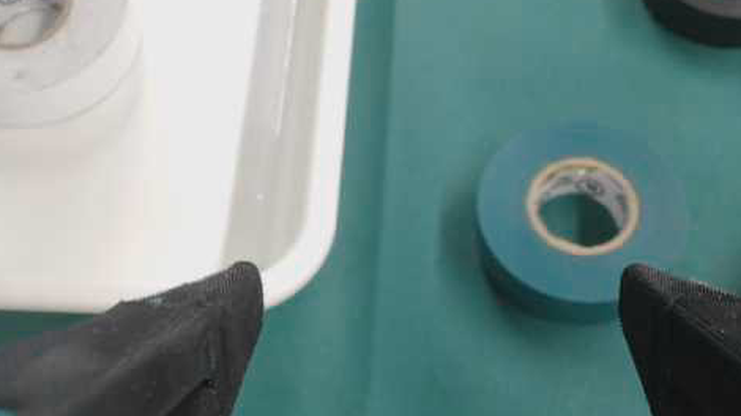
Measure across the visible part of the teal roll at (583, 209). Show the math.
True size: about 7.2 cm
Edge pixels: (500, 290), (647, 147)
Size in pixels = sqrt((647 - 500)^2 + (290 - 147)^2) = 205 px
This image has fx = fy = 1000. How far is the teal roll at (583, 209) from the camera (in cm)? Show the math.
Depth = focal length * true size / size in pixels = 1000 * 7.2 / 205 = 35.1 cm
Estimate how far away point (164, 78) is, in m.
0.37
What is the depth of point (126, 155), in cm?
35.8
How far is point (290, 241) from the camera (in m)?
0.31
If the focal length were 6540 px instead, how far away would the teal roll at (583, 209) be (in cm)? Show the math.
Depth = focal length * true size / size in pixels = 6540 * 7.2 / 205 = 229.7 cm
